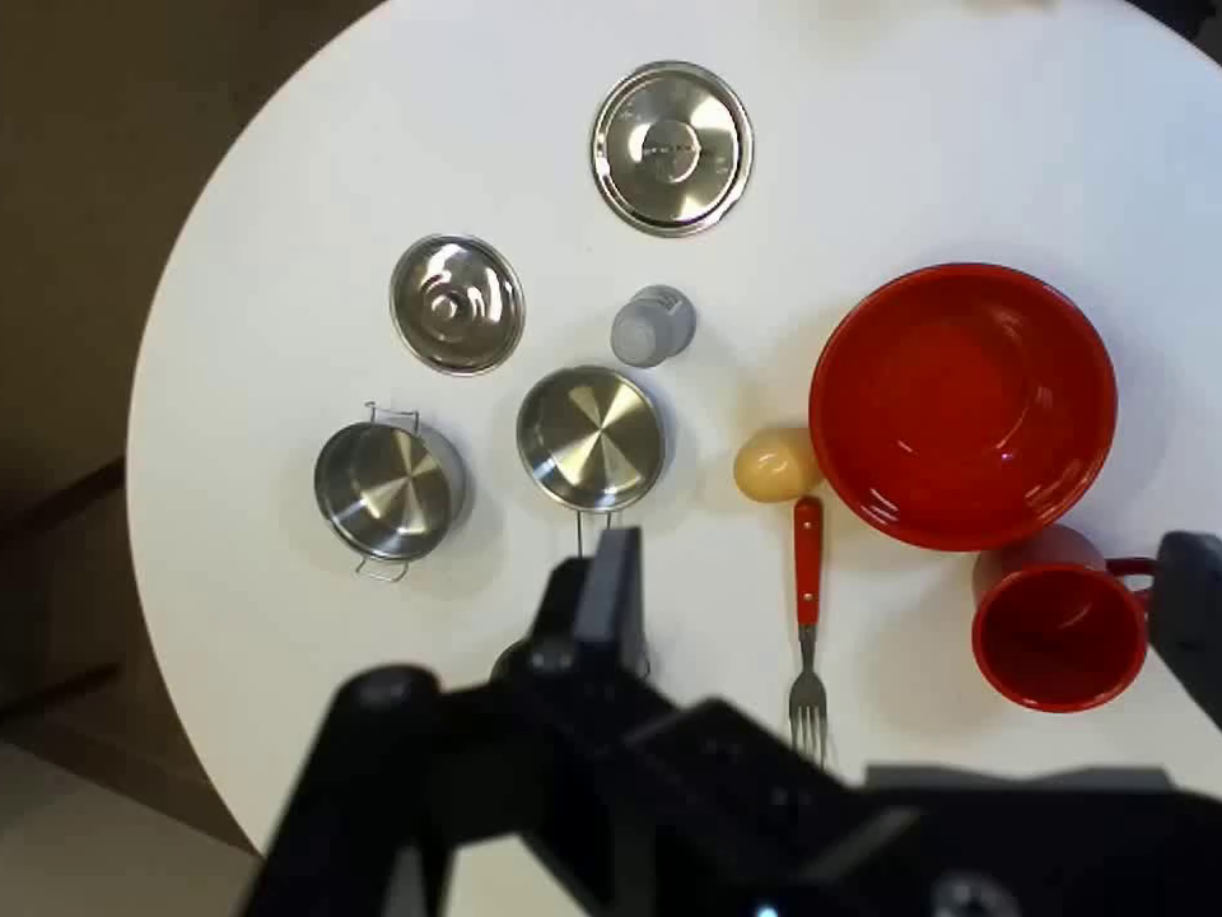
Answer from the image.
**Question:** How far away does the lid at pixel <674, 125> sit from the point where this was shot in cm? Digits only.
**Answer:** 55.3

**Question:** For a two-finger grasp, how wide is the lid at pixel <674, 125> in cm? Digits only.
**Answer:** 9.6

